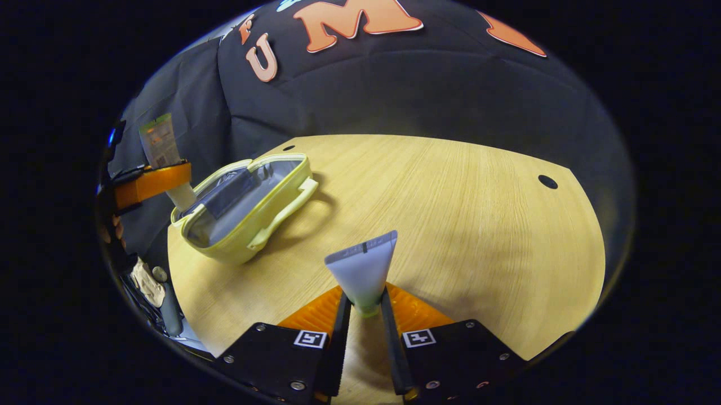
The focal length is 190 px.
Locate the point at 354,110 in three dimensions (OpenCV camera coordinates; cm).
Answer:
(-2.5, -34.8, 49.6)

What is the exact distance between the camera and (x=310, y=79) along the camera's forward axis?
0.44 meters

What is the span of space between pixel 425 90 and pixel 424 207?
338 mm

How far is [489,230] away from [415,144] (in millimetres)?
323

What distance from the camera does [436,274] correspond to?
0.589 feet

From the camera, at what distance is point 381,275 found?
0.10 meters

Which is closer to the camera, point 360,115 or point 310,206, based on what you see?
point 310,206

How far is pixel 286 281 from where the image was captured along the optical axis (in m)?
0.21

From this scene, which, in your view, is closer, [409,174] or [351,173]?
[409,174]

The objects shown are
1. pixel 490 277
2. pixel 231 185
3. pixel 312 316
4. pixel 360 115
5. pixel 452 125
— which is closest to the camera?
pixel 312 316

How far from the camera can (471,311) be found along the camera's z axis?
0.433ft

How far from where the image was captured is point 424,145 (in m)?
0.42

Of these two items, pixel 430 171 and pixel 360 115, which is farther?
pixel 360 115

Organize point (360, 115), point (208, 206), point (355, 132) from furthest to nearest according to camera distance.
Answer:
point (355, 132) → point (360, 115) → point (208, 206)

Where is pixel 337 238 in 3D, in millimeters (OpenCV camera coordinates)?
(-34, 48, 252)

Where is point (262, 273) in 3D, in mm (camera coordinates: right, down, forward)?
(-145, 108, 222)

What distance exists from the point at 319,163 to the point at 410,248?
35.4 centimetres

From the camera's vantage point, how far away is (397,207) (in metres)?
0.28

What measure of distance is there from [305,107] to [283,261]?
62.8 cm

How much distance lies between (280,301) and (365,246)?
17.4 cm

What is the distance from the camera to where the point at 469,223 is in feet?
0.72

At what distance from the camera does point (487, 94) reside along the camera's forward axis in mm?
249

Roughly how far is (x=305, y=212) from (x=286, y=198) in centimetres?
5.4
